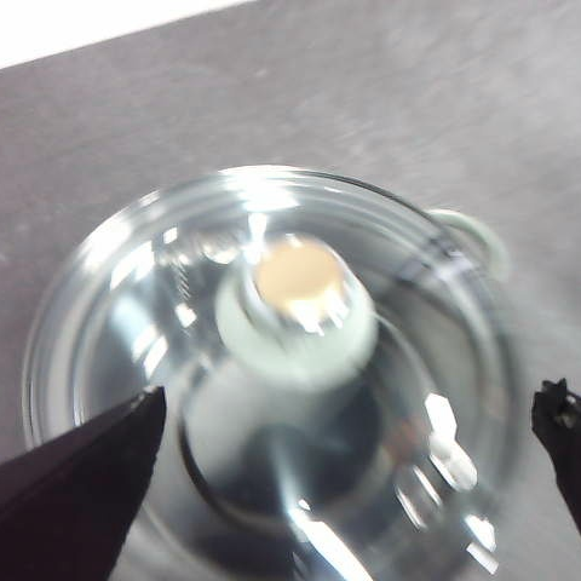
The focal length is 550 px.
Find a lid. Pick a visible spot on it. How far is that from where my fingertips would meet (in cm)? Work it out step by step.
Where the fingertips would meet: at (352, 402), depth ≈ 13.3 cm
Lid: at (272, 364), depth ≈ 24.2 cm
Ahead = object depth − fingertip depth = 24.2 − 13.3 = 10.9 cm
Right of the fingertips ≈ -3.5 cm
Down from the fingertips ≈ 0.6 cm
Straight-line distance = √(ahead² + right² + down²) = √(10.9² + (-3.5)² + 0.6²) = 11.5 cm
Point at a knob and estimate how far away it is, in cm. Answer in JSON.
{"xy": [298, 304], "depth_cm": 22.9}
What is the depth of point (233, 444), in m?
0.353
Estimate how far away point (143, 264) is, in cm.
29.6
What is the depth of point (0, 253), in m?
0.447
